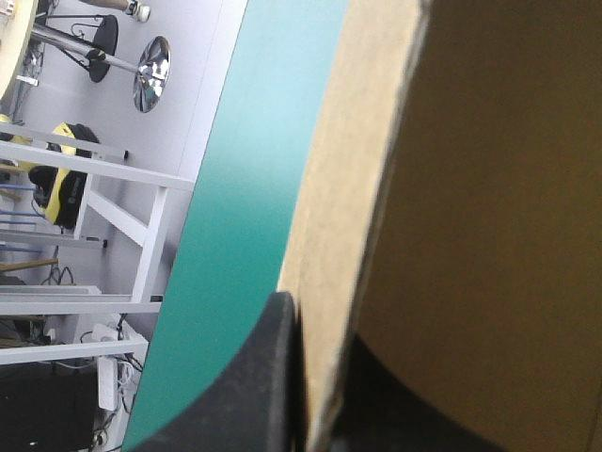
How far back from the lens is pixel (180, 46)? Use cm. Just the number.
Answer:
290.7
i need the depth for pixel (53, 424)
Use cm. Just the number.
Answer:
242.5
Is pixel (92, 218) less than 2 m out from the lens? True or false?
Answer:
false
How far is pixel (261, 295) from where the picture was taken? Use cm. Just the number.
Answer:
46.2
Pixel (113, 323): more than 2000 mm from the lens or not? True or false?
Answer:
true
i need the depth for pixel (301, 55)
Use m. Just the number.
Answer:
0.481
